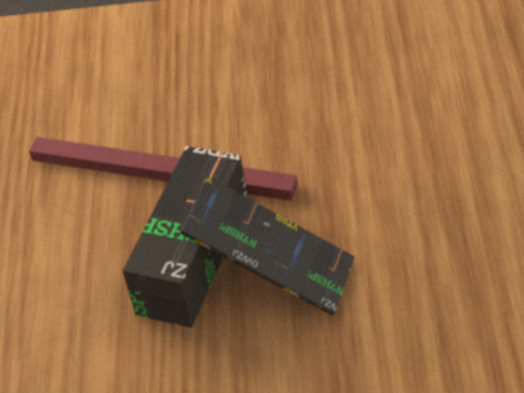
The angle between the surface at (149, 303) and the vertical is 0 degrees.
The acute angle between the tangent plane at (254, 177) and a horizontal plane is 0 degrees.
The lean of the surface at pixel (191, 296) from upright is 0 degrees.
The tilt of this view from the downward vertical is 43 degrees.
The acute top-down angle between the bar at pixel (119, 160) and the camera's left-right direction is 16 degrees.
